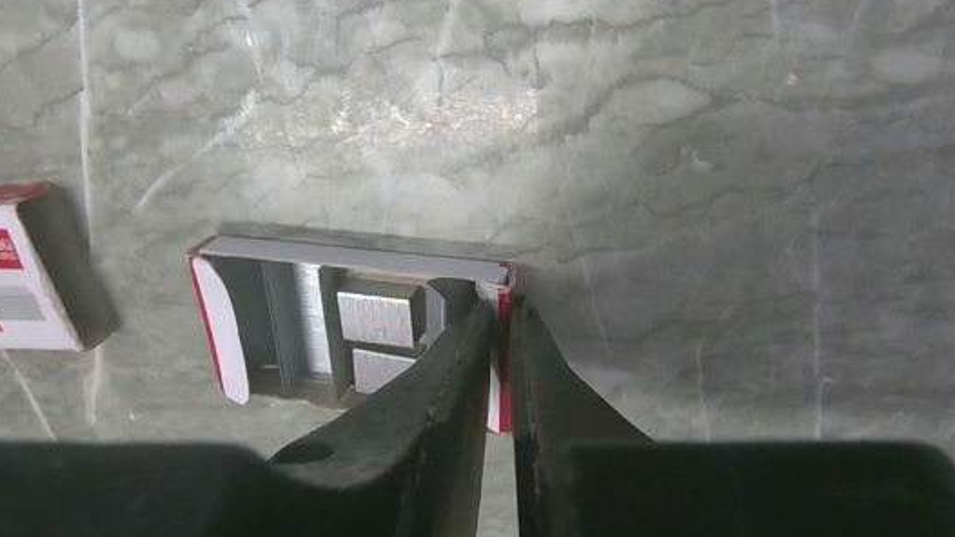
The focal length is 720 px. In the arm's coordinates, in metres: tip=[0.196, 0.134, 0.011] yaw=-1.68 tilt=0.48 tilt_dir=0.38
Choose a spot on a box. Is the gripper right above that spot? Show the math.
Box: pixel (13, 280)
Spot straight below the gripper: (499, 318)
Offset right in the picture ≈ -0.113 m
Offset up in the picture ≈ 0.001 m
Picture right, in the arm's axes = (cos(yaw), sin(yaw)) = (cos(-1.68), sin(-1.68)) = (-0.109, -0.994)
Picture up, in the arm's axes = (-sin(yaw), cos(yaw)) = (0.994, -0.109)
Move = offset right * picture right + offset up * picture up = -0.113 * (-0.109, -0.994) + 0.001 * (0.994, -0.109) = (0.013, 0.112) m
Target = tip + move = (0.196, 0.134) + (0.013, 0.112) = (0.209, 0.246) m
Distance to move = sqrt(0.013^2 + 0.112^2) = 0.113 m
Lined up (within 0.02 m)? 0.113 >= 0.02, so no
